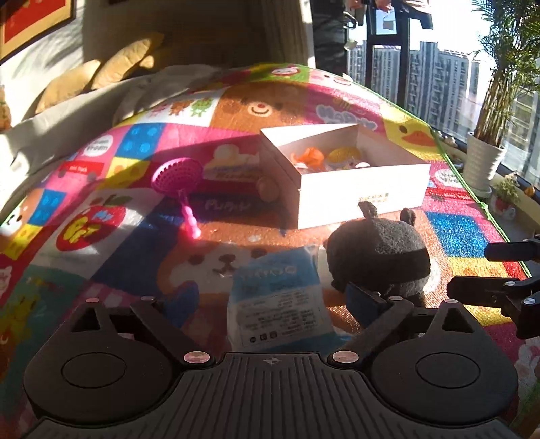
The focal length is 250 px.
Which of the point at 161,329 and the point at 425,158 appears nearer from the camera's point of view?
the point at 161,329

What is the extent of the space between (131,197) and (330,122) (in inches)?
16.62

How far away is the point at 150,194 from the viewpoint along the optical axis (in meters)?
0.367

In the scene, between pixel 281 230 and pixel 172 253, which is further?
pixel 281 230

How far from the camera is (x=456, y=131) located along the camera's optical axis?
1870mm

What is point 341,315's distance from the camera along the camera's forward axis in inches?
7.67

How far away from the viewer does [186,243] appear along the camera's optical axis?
0.896ft

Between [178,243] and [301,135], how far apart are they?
0.922ft

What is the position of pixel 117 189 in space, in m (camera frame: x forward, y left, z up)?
(0.389, 0.274, 0.061)

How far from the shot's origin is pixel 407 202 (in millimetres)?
313

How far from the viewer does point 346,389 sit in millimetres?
49

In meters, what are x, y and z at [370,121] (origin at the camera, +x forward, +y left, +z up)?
(0.529, -0.235, 0.241)

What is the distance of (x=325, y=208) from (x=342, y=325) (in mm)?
137

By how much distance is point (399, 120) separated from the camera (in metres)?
0.540

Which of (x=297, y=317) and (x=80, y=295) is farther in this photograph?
(x=80, y=295)

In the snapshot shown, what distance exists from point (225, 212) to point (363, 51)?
3.463m

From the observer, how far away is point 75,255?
0.814 feet

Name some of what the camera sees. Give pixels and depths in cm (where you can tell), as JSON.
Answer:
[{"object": "pink strainer spoon", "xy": [179, 182], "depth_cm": 35.5}, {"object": "potted plant", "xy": [486, 159]}, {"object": "white cardboard box", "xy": [358, 198]}, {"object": "blue-and-white packet", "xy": [278, 299], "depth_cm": 15.7}, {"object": "dark grey plush toy", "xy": [380, 253], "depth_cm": 13.7}]
